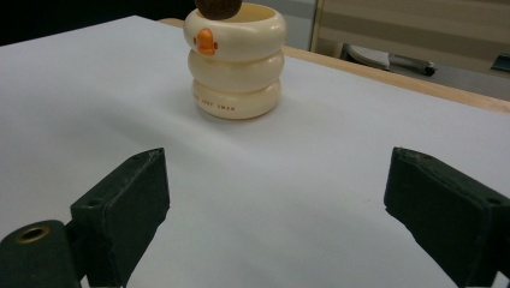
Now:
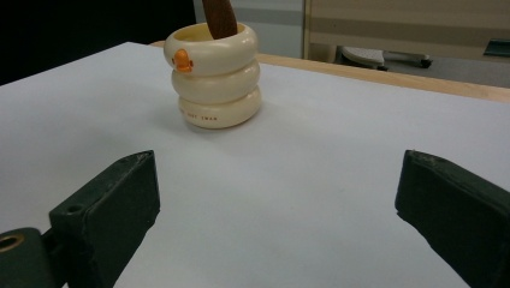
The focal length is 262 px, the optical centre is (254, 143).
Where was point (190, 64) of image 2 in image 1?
[214, 46]
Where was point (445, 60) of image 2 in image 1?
[449, 70]
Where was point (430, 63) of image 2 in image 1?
[433, 71]
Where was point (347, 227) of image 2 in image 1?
[373, 241]
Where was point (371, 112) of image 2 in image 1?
[393, 117]
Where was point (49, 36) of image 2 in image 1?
[48, 0]
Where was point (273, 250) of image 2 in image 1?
[295, 260]
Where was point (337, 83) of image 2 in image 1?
[357, 83]
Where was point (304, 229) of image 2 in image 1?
[328, 240]
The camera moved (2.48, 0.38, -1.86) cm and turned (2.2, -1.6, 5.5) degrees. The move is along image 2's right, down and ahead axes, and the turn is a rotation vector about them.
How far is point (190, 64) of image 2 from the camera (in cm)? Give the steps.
Same point in image 1: (214, 46)
Lens distortion: small
Corrected for the turn = (214, 46) rotated by (-2.2, 1.6, -5.5) degrees = (213, 61)
Disparity in x = 213 - 190 = 23 px
Pixels from centre = 213 - 254 = -41 px
Depth = (focal length * move right - pixels from centre * move ahead) / disparity = (262 * 2.48 - (-41) * (-1.86)) / 23 = (649.76 - 76.26) / 23 = 573.5 / 23 = 24.9 cm
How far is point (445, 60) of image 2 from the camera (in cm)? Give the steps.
Same point in image 1: (449, 70)
Lens distortion: small
Corrected for the turn = (449, 70) rotated by (-2.2, 1.6, -5.5) degrees = (451, 61)
Disparity in x = 451 - 445 = 6 px, too small to triangulate
Estimated depth ~ 183.8 cm
